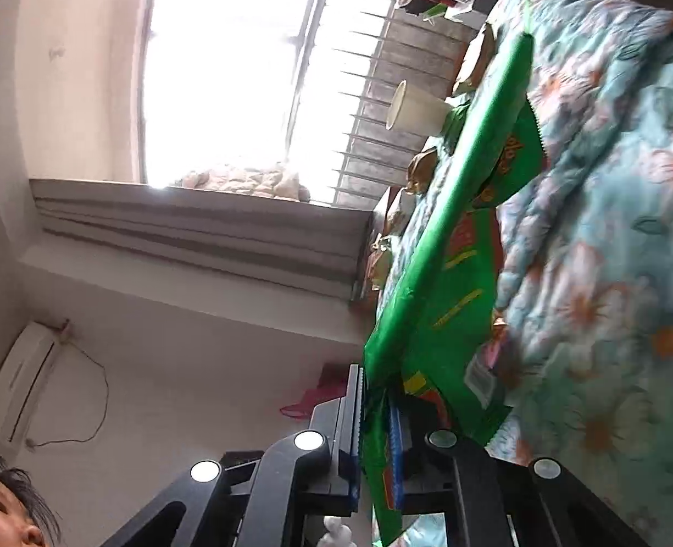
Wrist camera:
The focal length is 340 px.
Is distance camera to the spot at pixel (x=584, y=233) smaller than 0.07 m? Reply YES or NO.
NO

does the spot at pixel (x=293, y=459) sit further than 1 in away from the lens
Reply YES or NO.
YES

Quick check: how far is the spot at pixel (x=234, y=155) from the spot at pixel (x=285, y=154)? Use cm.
39 cm

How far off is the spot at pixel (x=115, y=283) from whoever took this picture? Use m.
1.42 m

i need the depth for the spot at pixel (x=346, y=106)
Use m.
2.18 m

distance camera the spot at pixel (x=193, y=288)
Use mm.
1542 mm

